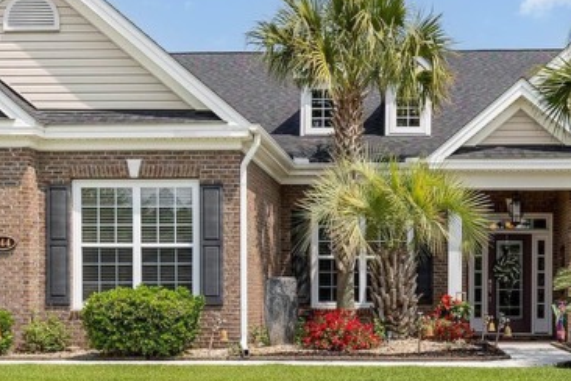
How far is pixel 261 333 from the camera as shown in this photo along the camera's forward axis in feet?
50.2

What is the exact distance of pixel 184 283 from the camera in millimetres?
14922

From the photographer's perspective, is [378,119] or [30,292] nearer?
[30,292]

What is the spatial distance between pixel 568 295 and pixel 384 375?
22.8 feet

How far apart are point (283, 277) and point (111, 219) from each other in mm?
3685

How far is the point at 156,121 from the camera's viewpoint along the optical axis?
49.4 ft

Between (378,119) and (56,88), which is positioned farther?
(378,119)

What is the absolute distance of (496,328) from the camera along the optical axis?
18.2m

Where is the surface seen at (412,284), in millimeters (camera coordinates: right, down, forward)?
(2331, 1726, 15457)

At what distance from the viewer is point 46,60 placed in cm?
1629

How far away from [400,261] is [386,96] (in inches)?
180

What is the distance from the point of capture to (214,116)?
1517cm

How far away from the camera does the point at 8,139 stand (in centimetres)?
1497

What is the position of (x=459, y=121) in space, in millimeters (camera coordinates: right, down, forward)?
(3849, -1535, 18822)

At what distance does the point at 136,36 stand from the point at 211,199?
318cm

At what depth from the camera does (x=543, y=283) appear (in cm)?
1840

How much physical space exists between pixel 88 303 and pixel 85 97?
408 cm

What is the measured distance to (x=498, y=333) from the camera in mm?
17678

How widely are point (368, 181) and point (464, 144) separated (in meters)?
3.05

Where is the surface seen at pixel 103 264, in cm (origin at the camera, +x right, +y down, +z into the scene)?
(-313, 131, 1520)
